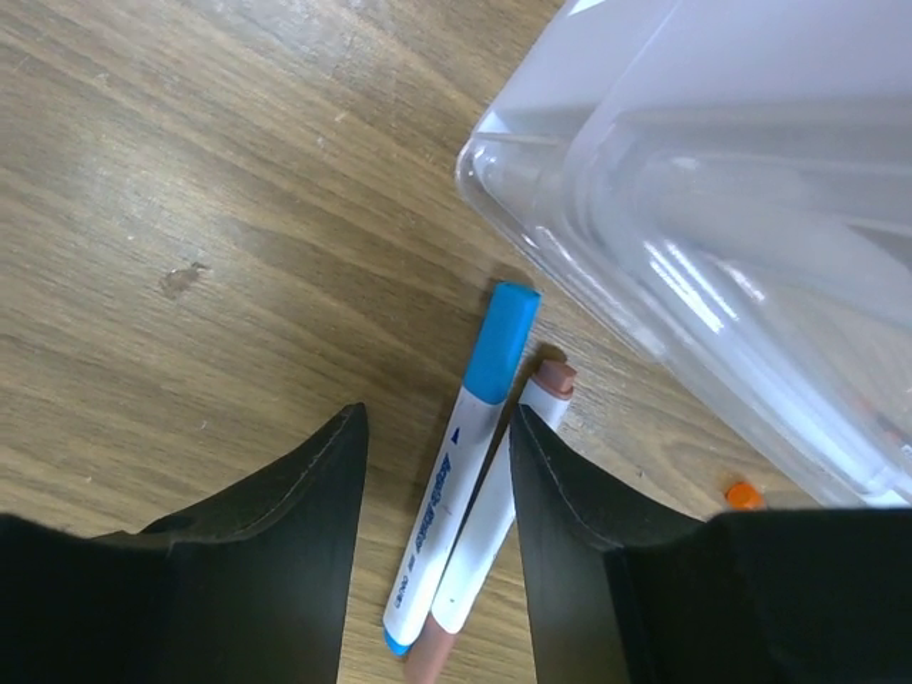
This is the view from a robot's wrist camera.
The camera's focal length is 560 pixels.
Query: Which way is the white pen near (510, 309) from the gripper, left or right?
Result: right
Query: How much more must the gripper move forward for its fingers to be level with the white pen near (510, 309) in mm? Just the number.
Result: 17
